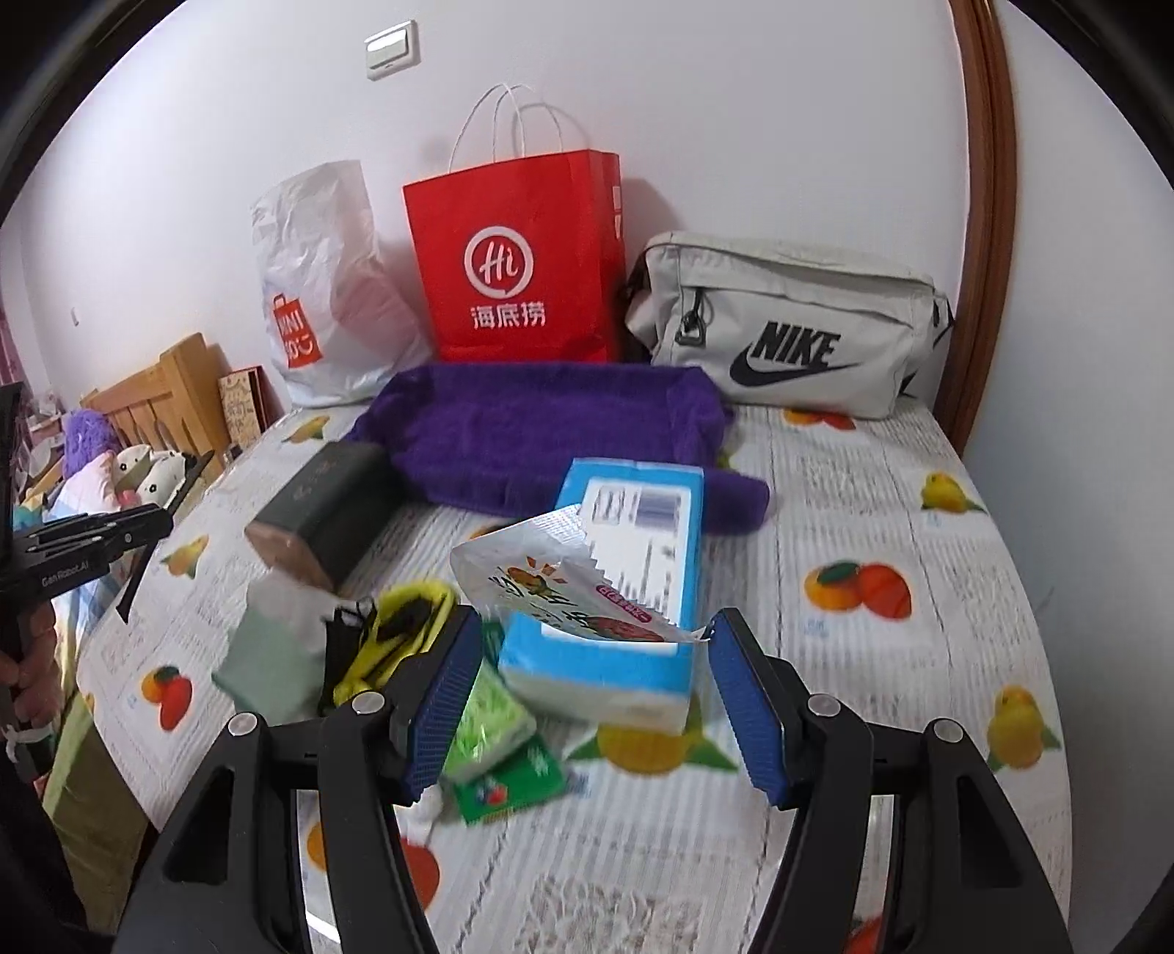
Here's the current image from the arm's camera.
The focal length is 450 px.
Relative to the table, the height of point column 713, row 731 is 0.0cm.
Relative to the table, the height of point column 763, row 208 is 20.7cm.
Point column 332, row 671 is 2.4cm above the table.
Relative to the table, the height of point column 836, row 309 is 11.7cm.
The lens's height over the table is 23.3cm.
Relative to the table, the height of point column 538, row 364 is 3.8cm.
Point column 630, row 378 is 2.8cm above the table.
